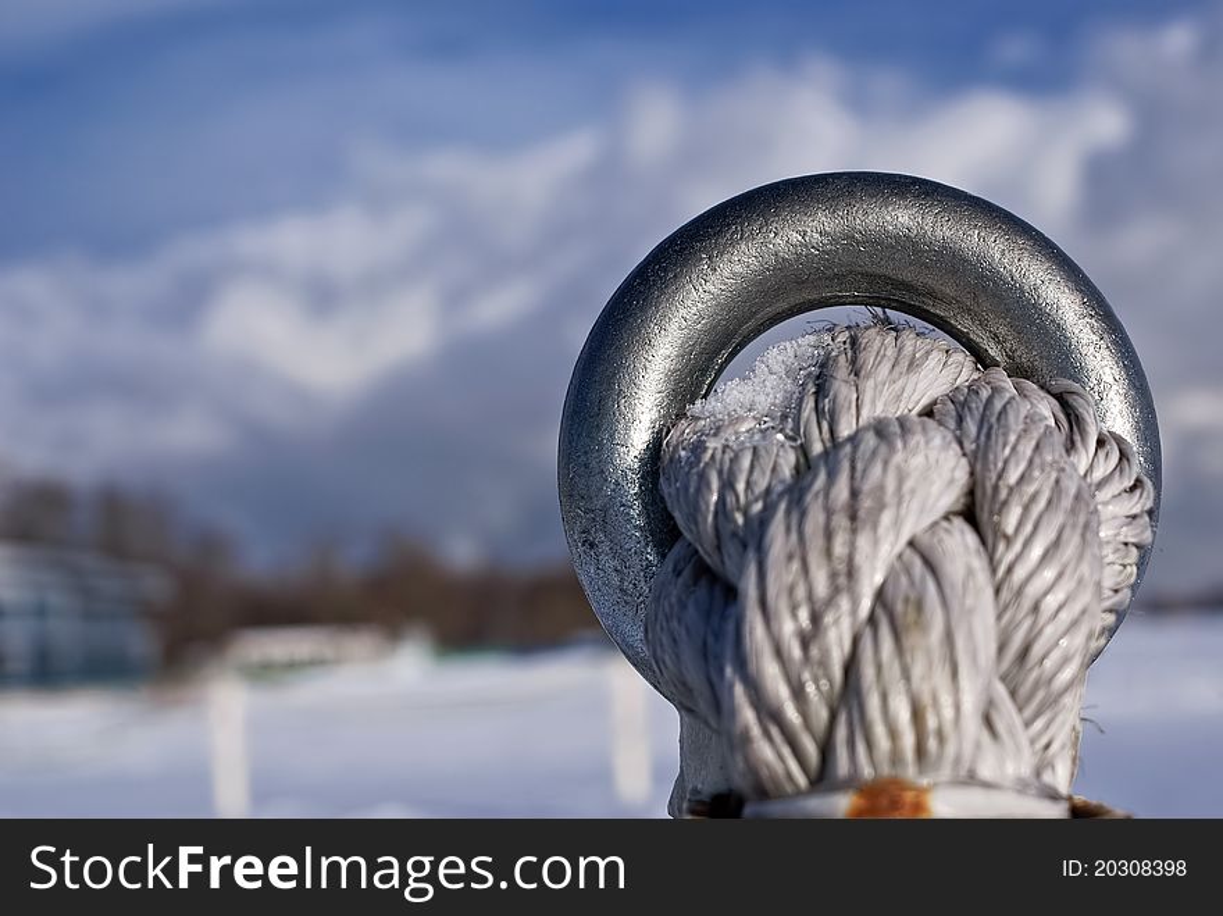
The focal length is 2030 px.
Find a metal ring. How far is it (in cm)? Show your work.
Pixel: (778, 285)
Endpoints: (562, 435), (1058, 248)
Span in the image = sqrt((1058 - 562)**2 + (435 - 248)**2) = 530 px
Actual span ~ 9.4 cm
Distance = focal length * actual span / span in the image = 2030 * 9.4 / 530 = 36.0 cm
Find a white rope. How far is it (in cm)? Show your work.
Pixel: (892, 565)
Endpoints: (646, 619), (1147, 510)
Span in the image = sqrt((1147 - 646)**2 + (619 - 510)**2) = 513 px
Actual span ~ 7.3 cm
Distance = focal length * actual span / span in the image = 2030 * 7.3 / 513 = 28.9 cm
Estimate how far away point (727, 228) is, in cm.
36.1
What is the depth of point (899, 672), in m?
0.273
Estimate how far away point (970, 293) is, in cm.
35.9
